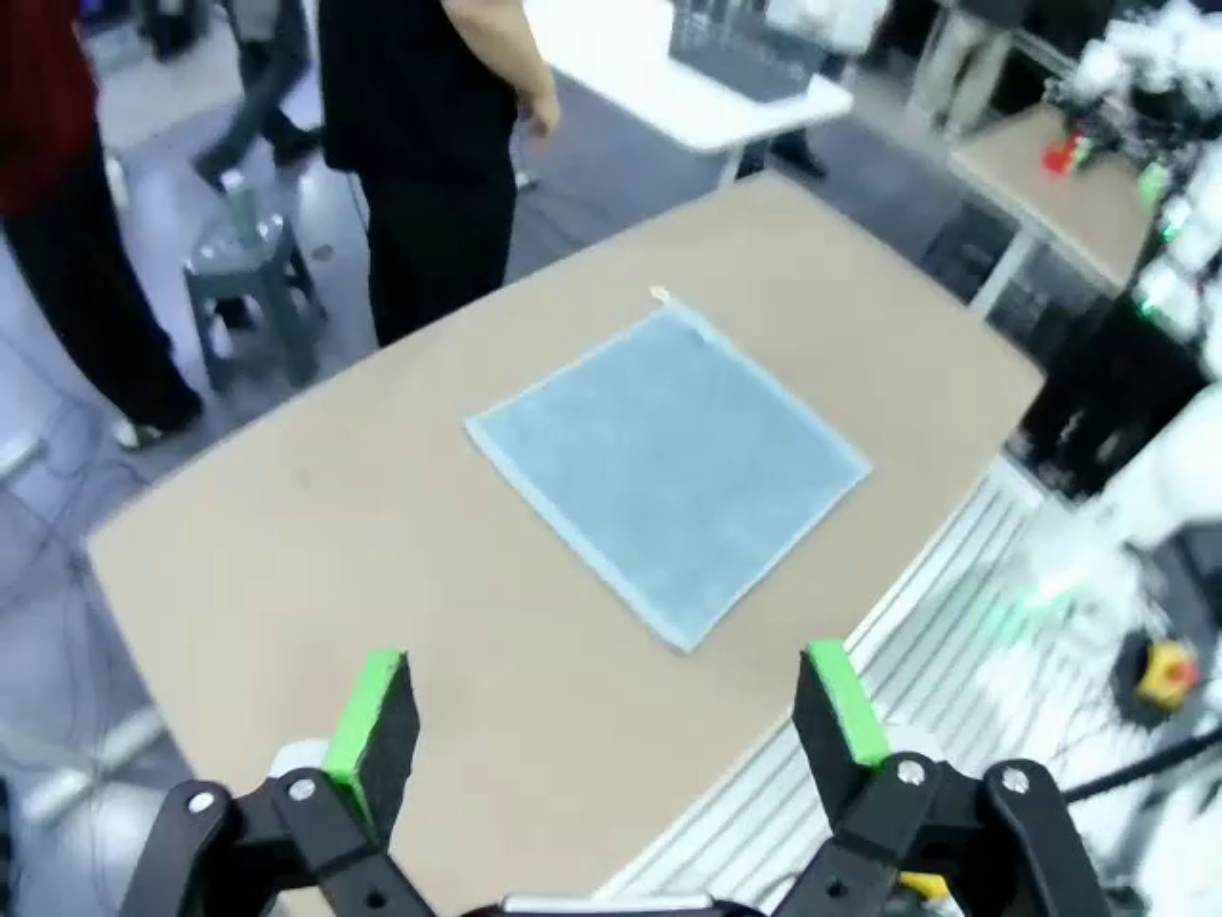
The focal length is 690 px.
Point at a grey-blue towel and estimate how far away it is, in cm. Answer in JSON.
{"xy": [669, 461], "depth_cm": 75.2}
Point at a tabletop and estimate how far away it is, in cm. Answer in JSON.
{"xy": [384, 554], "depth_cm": 64.7}
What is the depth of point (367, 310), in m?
1.922
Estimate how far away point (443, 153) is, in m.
0.873
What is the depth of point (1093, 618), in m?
0.814
